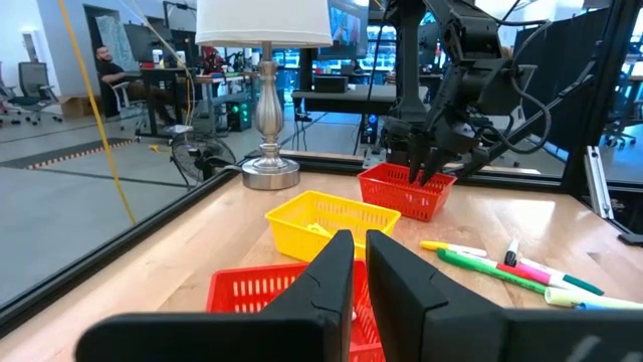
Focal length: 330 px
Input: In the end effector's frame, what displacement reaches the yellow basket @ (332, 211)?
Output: Shift 0.1 cm to the right, 15.7 cm down and 36.4 cm forward.
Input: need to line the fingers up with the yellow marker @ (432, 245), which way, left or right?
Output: Right, judging by the image.
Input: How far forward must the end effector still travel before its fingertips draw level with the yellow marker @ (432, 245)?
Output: Close to 31.4 cm.
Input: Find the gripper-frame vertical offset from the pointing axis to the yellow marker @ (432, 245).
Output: The gripper's vertical error to the yellow marker @ (432, 245), expressed in its own frame, is 18.7 cm down.
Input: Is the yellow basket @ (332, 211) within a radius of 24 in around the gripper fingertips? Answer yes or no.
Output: Yes.
